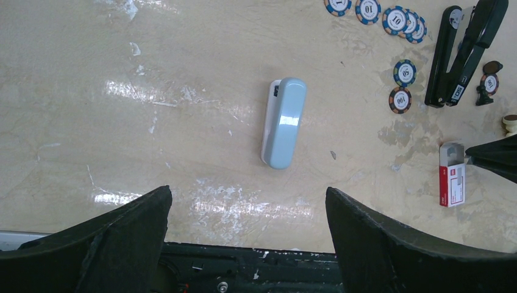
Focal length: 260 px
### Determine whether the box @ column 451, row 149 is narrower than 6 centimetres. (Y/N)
Y.

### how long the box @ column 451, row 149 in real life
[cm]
10.3 centimetres.

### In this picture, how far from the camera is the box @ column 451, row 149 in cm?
41.5 centimetres.

